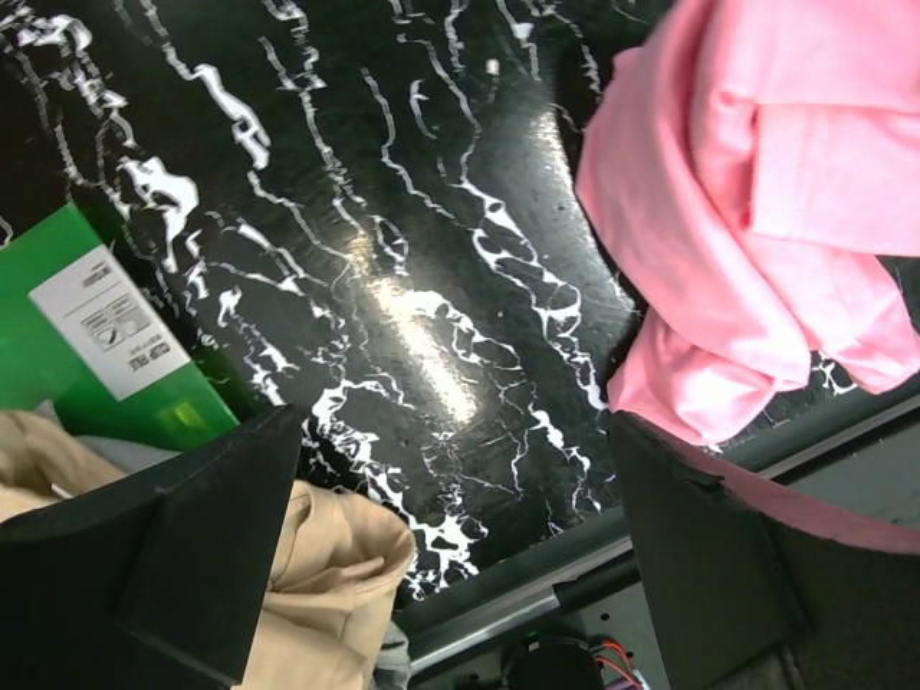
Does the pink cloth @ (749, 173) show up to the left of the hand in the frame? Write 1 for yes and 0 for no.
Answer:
0
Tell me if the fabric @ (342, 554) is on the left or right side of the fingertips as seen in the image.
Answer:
left
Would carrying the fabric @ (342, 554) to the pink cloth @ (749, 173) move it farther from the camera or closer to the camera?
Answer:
closer
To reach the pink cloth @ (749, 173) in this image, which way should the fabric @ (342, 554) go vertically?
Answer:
up
